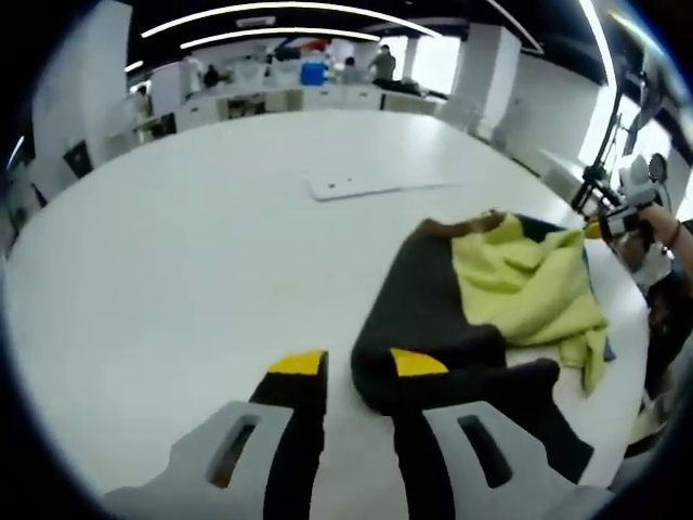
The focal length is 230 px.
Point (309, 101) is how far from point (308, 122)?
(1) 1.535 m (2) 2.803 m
(1) 1.535 m
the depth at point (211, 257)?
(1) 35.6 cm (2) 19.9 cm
(2) 19.9 cm
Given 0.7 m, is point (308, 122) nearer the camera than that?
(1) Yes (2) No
(1) Yes
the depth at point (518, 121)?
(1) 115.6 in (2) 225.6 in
(1) 115.6 in
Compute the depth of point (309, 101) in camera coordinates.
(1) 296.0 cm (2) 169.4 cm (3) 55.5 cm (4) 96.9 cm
(2) 169.4 cm
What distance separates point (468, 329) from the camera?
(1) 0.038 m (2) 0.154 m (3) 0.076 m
(2) 0.154 m
